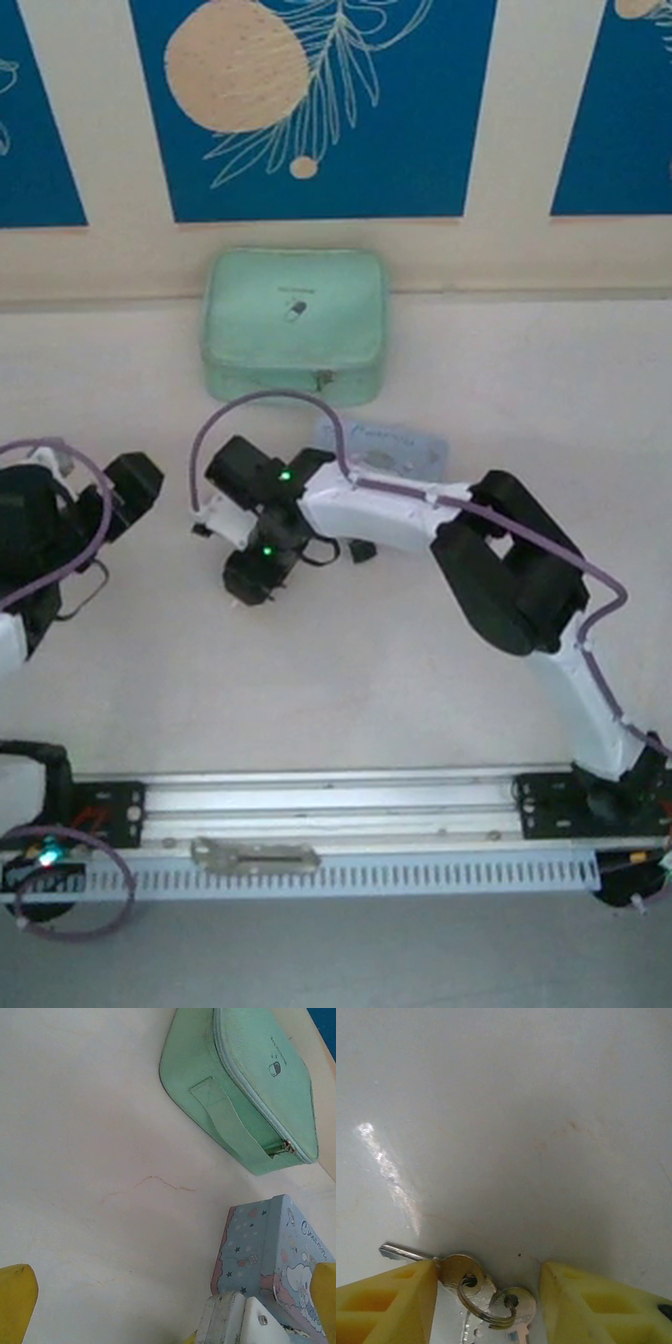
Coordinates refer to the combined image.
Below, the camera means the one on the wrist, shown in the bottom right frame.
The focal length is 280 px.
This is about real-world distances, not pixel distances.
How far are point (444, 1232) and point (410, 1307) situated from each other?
0.032 meters

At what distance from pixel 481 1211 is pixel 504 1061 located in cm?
4.8

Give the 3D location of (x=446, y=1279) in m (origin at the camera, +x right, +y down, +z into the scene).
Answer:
(-0.020, 0.037, 0.095)

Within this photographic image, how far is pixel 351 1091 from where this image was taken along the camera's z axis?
89 mm

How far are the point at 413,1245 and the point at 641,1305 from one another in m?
0.071

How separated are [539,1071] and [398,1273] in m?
0.073

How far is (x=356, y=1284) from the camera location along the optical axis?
0.070 metres

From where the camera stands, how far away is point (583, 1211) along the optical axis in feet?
0.290

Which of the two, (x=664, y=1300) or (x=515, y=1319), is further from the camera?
(x=515, y=1319)

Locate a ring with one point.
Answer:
(479, 1288)

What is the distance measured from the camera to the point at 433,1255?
0.096m

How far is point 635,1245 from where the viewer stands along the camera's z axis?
0.089m

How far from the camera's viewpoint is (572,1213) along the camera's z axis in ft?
0.291

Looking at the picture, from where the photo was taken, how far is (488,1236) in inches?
3.65

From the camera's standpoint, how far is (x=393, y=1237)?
0.315 ft

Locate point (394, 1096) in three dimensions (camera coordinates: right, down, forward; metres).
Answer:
(-0.036, -0.026, 0.088)
